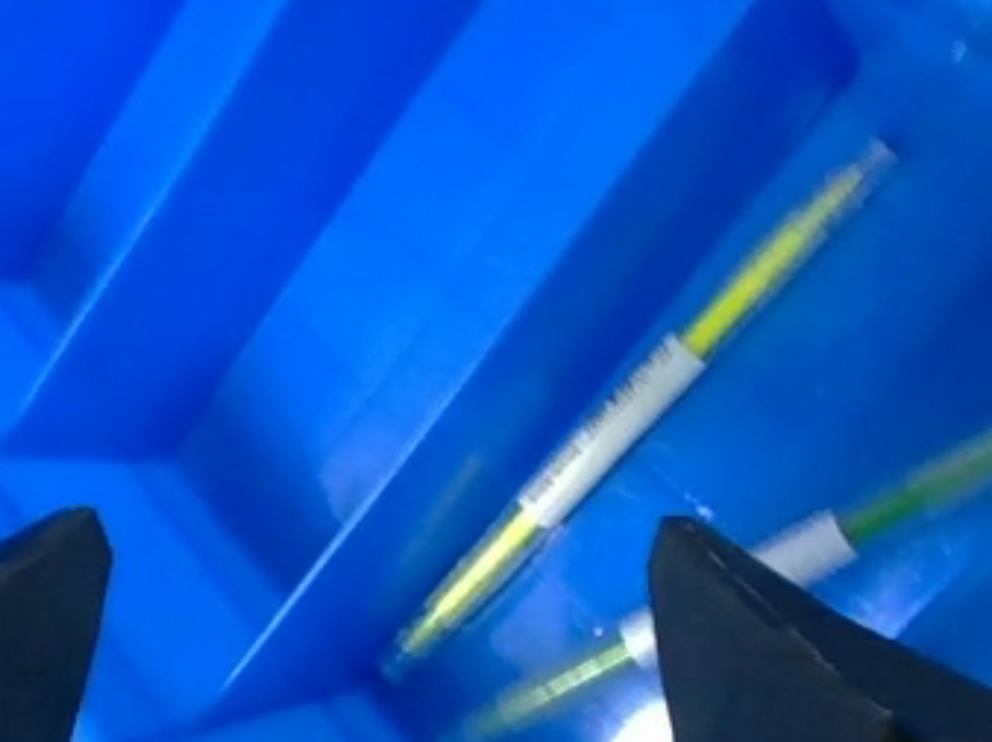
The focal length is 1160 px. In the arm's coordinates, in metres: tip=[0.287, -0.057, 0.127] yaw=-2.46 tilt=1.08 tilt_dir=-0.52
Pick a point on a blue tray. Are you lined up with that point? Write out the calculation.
Blue tray: at (218, 112)
Where the gripper would land if lowered straight down: (673, 531)
Offset right in the image ≈ -0.076 m
Offset up in the image ≈ 0.086 m
Image right, in the arm's axes = (cos(yaw), sin(yaw)) = (cos(-2.46), sin(-2.46)) = (-0.777, -0.630)
Image up, in the arm's axes = (-sin(yaw), cos(yaw)) = (0.630, -0.777)
Move = offset right × image right + offset up × image up = -0.076 × (-0.777, -0.630) + 0.086 × (0.630, -0.777) = (0.113, -0.019) m
New position = tip + move = (0.287, -0.057) + (0.113, -0.019) = (0.400, -0.076) m
Length of the move = √(0.113² + (-0.019)²) = 0.115 m
Lined up (within 0.02 m)? 0.115 ≥ 0.02, so no
